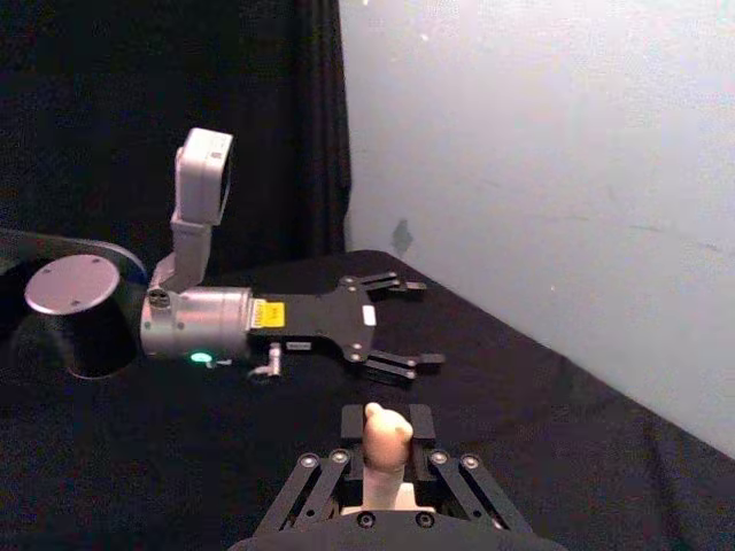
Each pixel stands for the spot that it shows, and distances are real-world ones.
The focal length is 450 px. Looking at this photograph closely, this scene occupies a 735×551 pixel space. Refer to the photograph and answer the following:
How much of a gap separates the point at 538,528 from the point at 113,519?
0.31m

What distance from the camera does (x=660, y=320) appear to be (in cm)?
43.7

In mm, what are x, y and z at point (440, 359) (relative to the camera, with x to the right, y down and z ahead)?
(57, 63, 341)

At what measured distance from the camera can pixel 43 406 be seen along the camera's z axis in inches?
17.53

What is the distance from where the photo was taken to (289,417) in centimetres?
44.3

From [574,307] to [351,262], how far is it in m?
0.42

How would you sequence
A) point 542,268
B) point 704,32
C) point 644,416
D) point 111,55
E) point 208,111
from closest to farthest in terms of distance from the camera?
1. point 704,32
2. point 644,416
3. point 542,268
4. point 111,55
5. point 208,111

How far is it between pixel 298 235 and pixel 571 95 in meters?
0.66

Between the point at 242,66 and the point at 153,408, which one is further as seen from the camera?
the point at 242,66

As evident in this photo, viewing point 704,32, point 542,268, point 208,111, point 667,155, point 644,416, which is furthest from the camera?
point 208,111

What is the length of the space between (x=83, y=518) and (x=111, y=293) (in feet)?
0.56

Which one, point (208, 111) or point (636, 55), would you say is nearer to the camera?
point (636, 55)

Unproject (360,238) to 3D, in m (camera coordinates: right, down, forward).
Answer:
(-0.011, -0.082, 0.980)

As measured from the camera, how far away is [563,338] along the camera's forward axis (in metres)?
0.55

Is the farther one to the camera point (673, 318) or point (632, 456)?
point (673, 318)

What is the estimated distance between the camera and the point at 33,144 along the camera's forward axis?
0.73 m

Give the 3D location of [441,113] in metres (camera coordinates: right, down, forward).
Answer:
(0.112, -0.240, 0.663)

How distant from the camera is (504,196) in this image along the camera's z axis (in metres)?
0.59

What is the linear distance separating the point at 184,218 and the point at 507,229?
446 mm

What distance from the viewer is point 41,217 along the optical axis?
768 millimetres

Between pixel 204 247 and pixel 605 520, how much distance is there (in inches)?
13.85

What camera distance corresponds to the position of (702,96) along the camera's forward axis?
0.37 m

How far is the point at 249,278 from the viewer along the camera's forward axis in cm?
76.9
